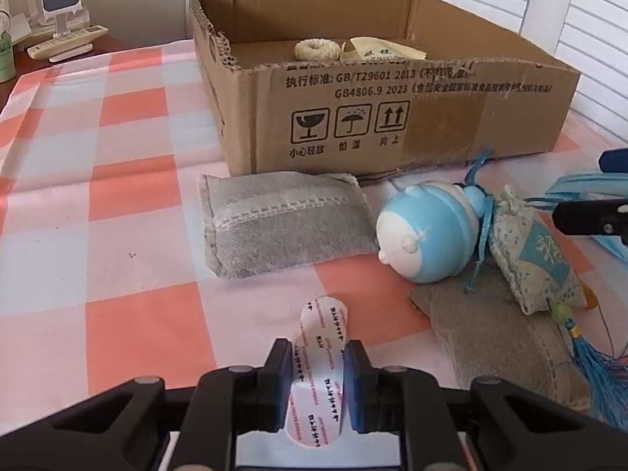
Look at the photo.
direct distance the cardboard box seen at (485, 88)–the grey fabric pouch seen at (287, 218) = 5.8 inches.
farther item, the grey fabric pouch seen at (287, 218) vs the cardboard box seen at (485, 88) = The cardboard box.
the grey fabric pouch seen at (287, 218) length = 3.3 inches.
